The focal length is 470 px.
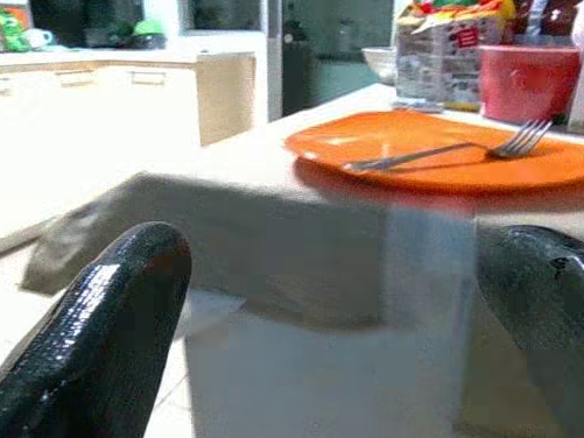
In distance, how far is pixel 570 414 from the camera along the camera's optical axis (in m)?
0.074

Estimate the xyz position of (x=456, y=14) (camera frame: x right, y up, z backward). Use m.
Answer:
(0.225, 0.281, -0.629)

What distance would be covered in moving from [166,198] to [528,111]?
0.425 metres

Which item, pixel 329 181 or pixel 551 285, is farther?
pixel 329 181

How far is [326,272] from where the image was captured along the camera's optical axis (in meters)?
0.300

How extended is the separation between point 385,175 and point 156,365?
225 millimetres

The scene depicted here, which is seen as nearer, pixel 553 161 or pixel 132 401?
pixel 132 401

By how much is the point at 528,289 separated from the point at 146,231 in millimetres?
72

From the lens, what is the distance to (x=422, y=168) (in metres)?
0.314

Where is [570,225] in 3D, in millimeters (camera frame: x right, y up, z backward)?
(144, -3, -238)

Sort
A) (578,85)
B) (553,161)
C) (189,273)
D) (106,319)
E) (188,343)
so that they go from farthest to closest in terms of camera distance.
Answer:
(578,85)
(188,343)
(553,161)
(189,273)
(106,319)

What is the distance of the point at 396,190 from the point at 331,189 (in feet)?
0.134

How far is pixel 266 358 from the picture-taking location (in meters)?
0.360

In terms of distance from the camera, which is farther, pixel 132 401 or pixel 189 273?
pixel 189 273

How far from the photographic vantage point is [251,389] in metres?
0.390

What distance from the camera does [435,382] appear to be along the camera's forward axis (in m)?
0.308

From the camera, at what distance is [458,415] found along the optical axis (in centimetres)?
31.2

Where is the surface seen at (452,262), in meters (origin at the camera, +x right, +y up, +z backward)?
(0.092, -0.025, -0.265)

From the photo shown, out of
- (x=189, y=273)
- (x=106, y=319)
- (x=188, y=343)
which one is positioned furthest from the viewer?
(x=188, y=343)

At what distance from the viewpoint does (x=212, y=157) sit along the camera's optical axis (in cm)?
36.9

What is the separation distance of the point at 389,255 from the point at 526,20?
509mm

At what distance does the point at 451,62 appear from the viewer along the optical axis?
24.70 inches

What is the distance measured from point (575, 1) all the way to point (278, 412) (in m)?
0.593
